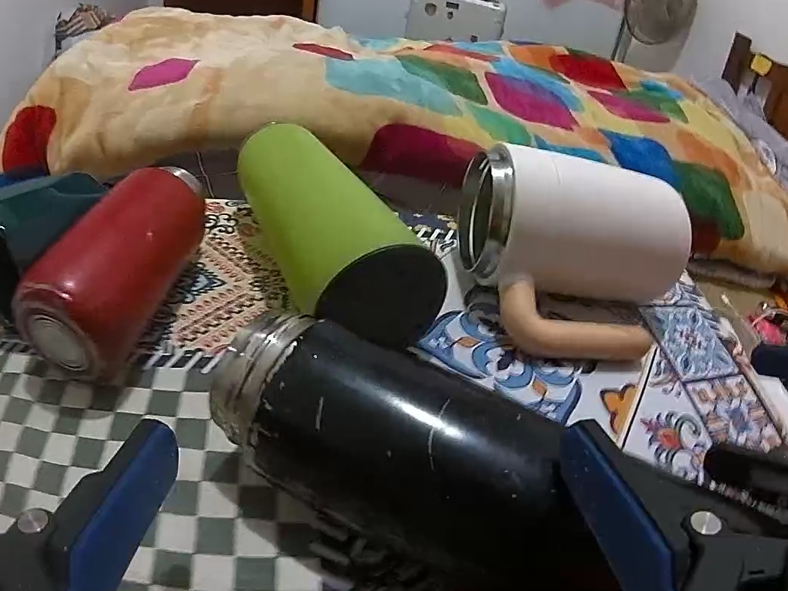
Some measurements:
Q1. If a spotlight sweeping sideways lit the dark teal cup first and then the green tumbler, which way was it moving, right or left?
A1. Right.

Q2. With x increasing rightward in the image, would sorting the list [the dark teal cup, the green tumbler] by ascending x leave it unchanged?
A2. Yes.

